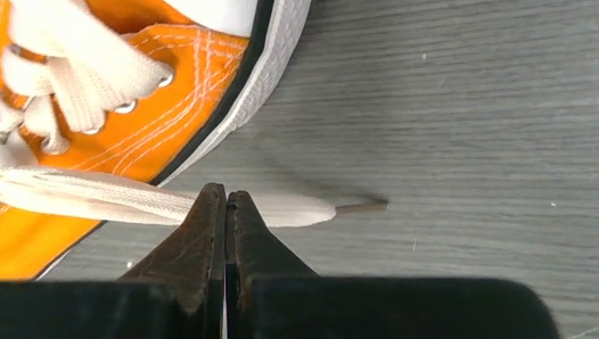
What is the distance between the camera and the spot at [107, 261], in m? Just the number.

0.230

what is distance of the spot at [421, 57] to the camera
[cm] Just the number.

15.1

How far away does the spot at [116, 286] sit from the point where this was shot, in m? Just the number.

0.033

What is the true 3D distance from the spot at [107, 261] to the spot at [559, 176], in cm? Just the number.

19.0

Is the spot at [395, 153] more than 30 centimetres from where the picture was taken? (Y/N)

N

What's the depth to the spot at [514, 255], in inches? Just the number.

6.7

